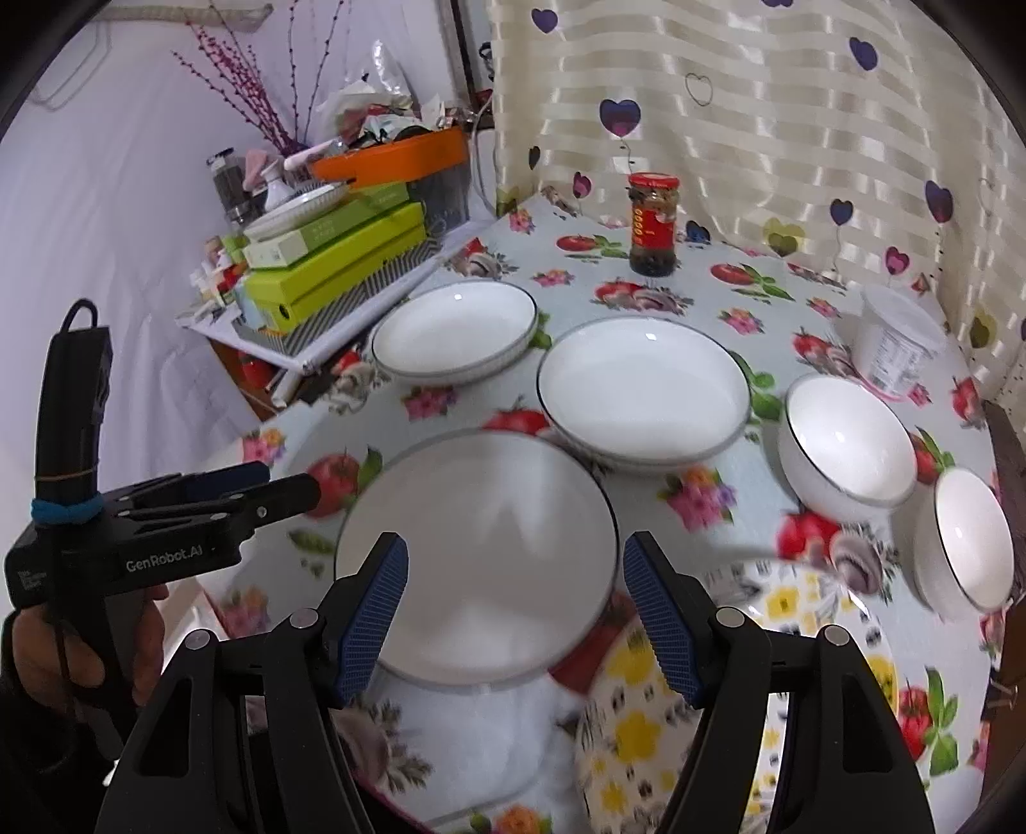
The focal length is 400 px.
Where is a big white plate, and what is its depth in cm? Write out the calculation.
Position in the image: (457, 334)
Endpoints: (375, 361), (536, 307)
Size in the image = sqrt((536 - 375)**2 + (361 - 307)**2) = 170 px
True size ~ 17.5 cm
Distance from the camera = focal length * true size / size in the image = 400 * 17.5 / 170 = 41.2 cm
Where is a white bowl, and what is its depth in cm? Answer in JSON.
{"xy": [646, 395], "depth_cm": 32.5}
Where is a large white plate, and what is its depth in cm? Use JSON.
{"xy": [507, 528], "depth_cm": 25.4}
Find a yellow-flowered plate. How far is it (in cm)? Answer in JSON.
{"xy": [635, 731], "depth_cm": 15.1}
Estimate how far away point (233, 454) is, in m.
0.32
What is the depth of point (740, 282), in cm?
44.4
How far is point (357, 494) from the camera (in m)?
0.30
